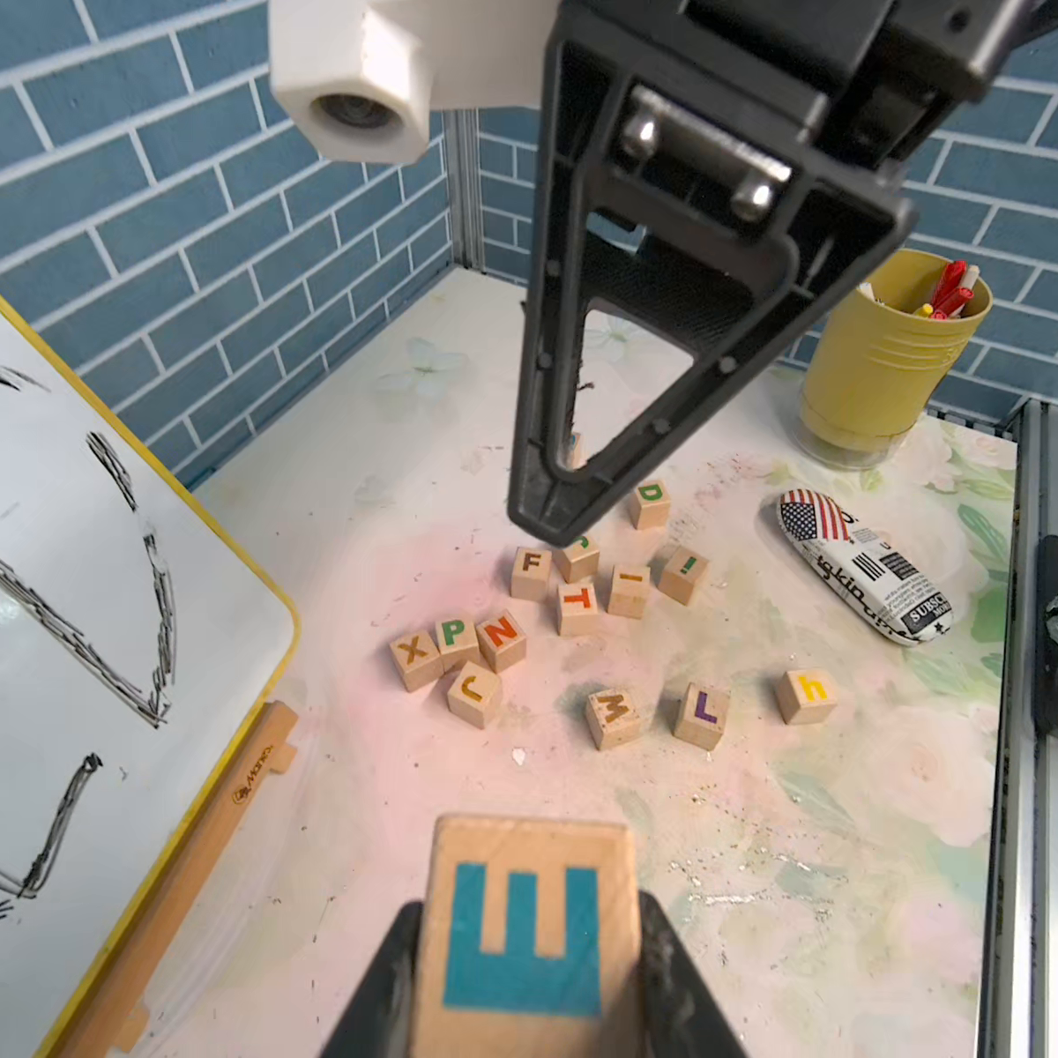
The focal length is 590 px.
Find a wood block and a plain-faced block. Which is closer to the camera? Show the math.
Wood block: at (530, 916), depth ≈ 8.1 cm
Plain-faced block: at (477, 685), depth ≈ 41.8 cm
Depths: 8.1 < 41.8
Answer: wood block
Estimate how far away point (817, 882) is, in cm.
37.9
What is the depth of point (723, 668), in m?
0.47
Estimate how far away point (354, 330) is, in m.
0.73
